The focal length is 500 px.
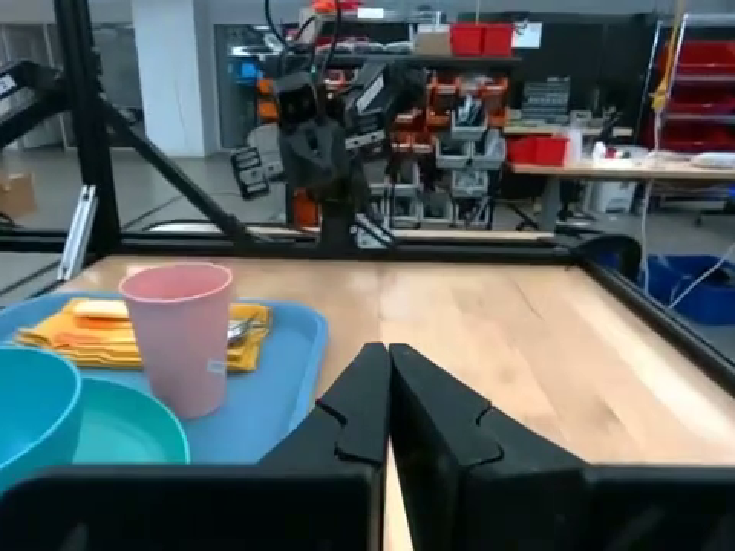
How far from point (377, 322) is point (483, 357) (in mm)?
126

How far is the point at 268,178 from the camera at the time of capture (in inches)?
22.01

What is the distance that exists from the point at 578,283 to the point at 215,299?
1.709ft

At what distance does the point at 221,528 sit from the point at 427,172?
8.699 feet

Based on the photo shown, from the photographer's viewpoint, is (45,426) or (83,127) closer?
(45,426)

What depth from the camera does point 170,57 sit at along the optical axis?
4.850 meters

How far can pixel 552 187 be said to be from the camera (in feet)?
9.255

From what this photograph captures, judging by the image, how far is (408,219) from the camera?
2.627 meters

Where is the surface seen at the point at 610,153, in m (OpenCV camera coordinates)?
(1.279, -0.644, 2.731)

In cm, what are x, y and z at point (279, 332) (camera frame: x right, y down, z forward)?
(-9.3, 6.0, 51.9)

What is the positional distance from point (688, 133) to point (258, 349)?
443.5cm

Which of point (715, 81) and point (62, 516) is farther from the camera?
point (715, 81)

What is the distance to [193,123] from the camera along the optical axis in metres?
5.031

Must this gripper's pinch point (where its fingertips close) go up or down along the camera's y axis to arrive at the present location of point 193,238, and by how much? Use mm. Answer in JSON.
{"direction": "up", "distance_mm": 80}

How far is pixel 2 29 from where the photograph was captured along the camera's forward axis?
443.2 centimetres

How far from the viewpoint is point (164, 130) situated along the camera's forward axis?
5050 millimetres

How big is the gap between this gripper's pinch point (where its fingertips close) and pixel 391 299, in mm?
517

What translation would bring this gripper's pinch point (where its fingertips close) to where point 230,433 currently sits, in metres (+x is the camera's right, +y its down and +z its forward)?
(-0.106, 0.099, 0.256)

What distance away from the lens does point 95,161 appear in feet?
2.363

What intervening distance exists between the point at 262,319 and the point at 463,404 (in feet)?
1.535

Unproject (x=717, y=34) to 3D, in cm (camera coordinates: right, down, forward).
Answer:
(280.4, -194.0, 420.9)

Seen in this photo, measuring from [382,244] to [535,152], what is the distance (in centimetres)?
193.0

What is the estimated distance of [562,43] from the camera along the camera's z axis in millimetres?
4333

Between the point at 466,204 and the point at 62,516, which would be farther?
the point at 466,204

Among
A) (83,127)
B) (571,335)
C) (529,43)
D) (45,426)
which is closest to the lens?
(45,426)

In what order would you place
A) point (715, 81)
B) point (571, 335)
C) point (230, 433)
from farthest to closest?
point (715, 81), point (571, 335), point (230, 433)

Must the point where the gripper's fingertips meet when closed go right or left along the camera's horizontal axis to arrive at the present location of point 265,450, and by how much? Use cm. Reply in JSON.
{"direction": "left", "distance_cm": 7.6}
